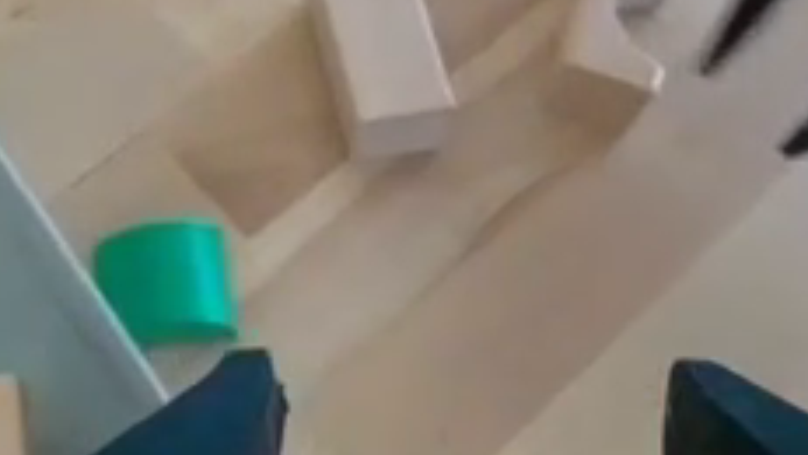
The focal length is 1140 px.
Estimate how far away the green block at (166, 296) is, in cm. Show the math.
Actual size ≈ 3.4 cm
Edges: (160, 222), (170, 344)
Size in pixels = √((170 - 160)² + (344 - 222)²) = 122 px
Distance from the camera = focal length · actual size / size in pixels = 1140 · 3.4 / 122 = 31.8 cm
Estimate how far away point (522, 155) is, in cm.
35.8
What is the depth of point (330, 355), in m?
0.327
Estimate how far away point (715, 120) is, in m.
0.371
